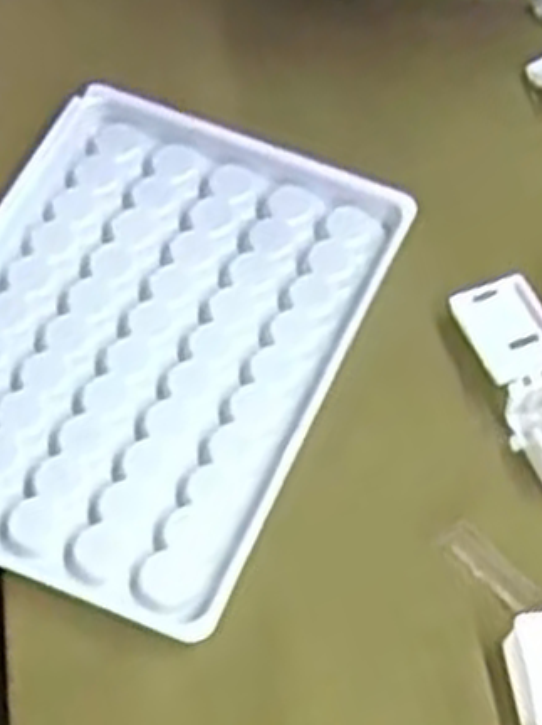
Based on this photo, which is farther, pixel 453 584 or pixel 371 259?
pixel 371 259

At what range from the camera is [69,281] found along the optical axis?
33.1 centimetres

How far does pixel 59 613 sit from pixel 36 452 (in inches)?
1.54

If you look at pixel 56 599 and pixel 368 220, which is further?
pixel 368 220

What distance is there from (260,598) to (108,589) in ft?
0.109

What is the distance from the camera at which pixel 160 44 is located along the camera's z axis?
0.404 meters

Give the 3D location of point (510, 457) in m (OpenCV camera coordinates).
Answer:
(0.056, 0.022, 0.311)

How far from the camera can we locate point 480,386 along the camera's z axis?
1.055ft

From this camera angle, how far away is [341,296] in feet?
1.080

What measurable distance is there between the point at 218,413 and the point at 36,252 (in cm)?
6.3

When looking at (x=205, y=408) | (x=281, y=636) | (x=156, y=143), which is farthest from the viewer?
(x=156, y=143)

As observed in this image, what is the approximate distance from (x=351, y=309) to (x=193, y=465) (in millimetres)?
56

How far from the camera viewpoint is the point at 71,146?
34.9 centimetres

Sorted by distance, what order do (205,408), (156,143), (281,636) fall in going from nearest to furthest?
(281,636)
(205,408)
(156,143)

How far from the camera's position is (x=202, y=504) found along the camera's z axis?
0.983 ft

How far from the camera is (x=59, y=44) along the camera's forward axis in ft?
1.327

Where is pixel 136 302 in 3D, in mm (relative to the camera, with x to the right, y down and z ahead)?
(-32, -14, 327)

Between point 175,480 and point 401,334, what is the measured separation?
66mm

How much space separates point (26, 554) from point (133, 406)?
4.2cm

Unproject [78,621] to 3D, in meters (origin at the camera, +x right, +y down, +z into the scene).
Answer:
(-0.041, 0.055, 0.287)

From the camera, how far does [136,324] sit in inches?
12.76

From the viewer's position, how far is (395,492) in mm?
303
